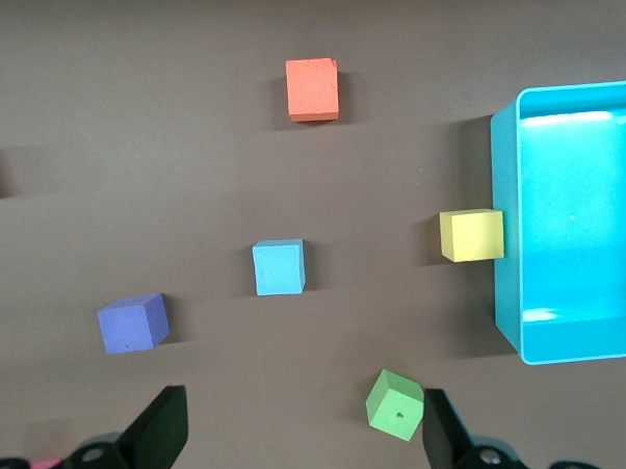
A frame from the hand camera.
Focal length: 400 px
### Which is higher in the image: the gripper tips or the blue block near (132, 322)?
the blue block near (132, 322)

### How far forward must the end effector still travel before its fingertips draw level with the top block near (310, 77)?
33.7 centimeters

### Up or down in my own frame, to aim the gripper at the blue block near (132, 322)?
down

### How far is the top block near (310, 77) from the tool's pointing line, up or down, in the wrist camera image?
up 22.7 centimeters

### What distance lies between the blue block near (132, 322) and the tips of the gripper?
43.4 centimeters

